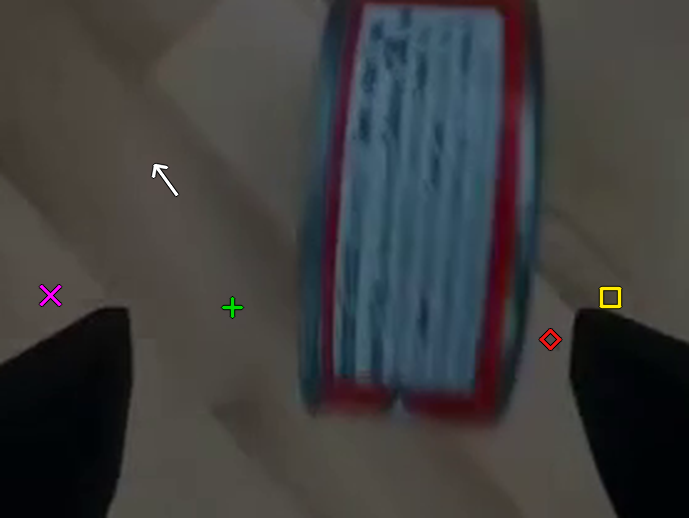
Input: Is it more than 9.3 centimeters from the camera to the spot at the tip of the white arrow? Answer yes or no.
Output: Yes
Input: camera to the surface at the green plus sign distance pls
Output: 21.4 centimeters
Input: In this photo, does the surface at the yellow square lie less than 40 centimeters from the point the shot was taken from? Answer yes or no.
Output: Yes
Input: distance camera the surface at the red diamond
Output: 20.4 centimeters
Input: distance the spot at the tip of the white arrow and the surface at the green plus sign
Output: 4.3 centimeters
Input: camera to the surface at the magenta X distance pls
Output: 22.1 centimeters
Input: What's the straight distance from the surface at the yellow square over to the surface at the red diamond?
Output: 1.8 centimeters
